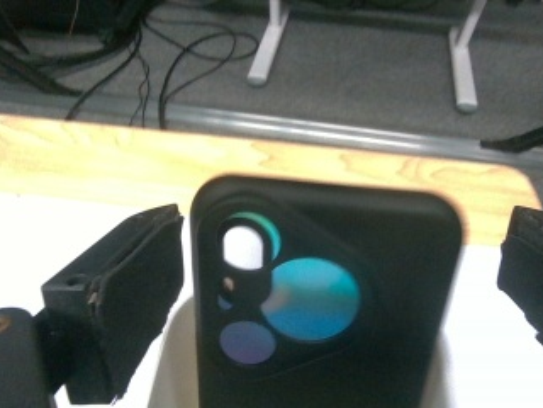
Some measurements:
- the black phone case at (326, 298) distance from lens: 82 mm
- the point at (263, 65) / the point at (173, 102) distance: 349 mm
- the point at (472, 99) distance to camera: 1226 mm
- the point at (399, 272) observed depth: 77 mm
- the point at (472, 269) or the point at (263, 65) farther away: The point at (263, 65)
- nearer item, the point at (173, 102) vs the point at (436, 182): The point at (436, 182)
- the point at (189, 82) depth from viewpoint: 1367 mm
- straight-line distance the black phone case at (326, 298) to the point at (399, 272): 17 mm
